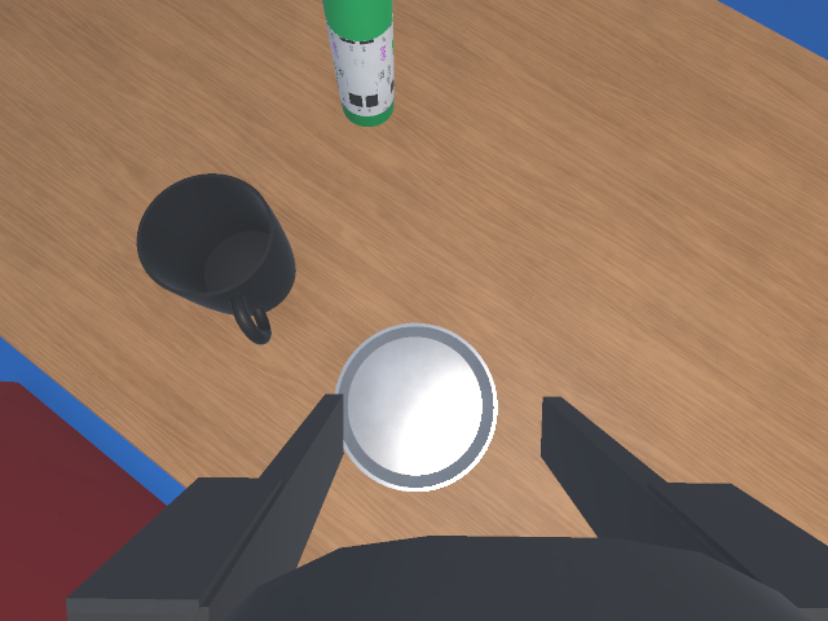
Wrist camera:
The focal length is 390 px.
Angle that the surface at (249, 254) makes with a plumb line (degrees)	90
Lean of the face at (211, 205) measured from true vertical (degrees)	2
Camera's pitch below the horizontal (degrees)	76
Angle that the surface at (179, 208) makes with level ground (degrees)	89
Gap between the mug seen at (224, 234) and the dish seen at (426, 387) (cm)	6.1
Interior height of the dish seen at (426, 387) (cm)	1.6
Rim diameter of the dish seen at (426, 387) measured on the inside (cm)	12.4
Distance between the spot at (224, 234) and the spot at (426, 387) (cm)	22.5
